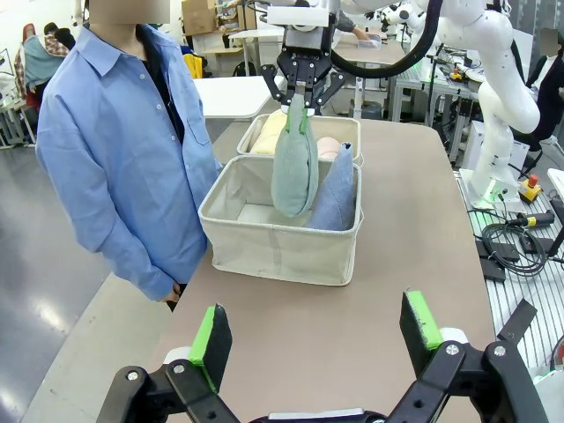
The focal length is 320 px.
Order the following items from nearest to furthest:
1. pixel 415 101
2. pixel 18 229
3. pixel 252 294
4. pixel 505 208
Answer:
pixel 252 294, pixel 505 208, pixel 18 229, pixel 415 101

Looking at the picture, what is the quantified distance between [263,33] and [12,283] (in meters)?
3.512

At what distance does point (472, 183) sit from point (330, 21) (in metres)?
0.914

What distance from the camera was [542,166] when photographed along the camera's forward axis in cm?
258.9

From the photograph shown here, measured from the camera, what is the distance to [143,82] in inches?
23.28

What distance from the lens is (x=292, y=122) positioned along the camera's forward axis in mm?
451

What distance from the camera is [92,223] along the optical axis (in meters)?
0.609

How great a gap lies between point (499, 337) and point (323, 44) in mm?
720

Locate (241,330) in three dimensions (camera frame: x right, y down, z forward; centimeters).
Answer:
(-6.9, 19.8, 52.2)

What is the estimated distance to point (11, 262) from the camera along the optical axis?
6.074 ft

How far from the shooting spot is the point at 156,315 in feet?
5.002

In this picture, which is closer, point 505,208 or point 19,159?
point 505,208

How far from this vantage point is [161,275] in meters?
0.803

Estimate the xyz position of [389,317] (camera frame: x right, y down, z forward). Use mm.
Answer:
(192, 180, 525)

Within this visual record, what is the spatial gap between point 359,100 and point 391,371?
7.662 feet

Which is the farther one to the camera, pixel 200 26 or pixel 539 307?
pixel 200 26

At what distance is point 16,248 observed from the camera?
197.3 cm

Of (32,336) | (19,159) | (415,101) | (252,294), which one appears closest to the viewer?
(252,294)

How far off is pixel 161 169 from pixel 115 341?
3.852 feet

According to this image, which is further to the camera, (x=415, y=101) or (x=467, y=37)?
(x=415, y=101)

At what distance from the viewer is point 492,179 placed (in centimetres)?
91.3

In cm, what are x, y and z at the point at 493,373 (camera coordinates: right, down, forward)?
(6.3, 4.7, 7.1)

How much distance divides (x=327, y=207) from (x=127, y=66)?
49.4 cm
